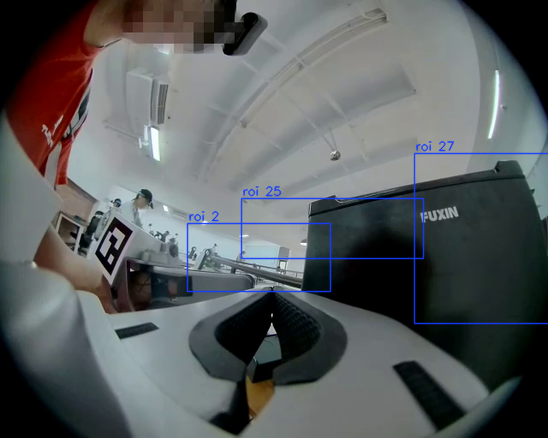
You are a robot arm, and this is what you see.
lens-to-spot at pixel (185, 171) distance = 396 cm
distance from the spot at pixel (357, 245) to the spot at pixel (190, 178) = 559 cm
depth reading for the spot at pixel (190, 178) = 433 cm
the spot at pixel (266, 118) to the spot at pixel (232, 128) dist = 72 cm
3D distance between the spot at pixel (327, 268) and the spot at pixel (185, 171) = 533 cm
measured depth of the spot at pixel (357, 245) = 16 cm
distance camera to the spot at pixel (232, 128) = 221 cm
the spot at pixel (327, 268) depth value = 19 cm
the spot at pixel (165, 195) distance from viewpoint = 420 cm
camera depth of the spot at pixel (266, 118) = 221 cm
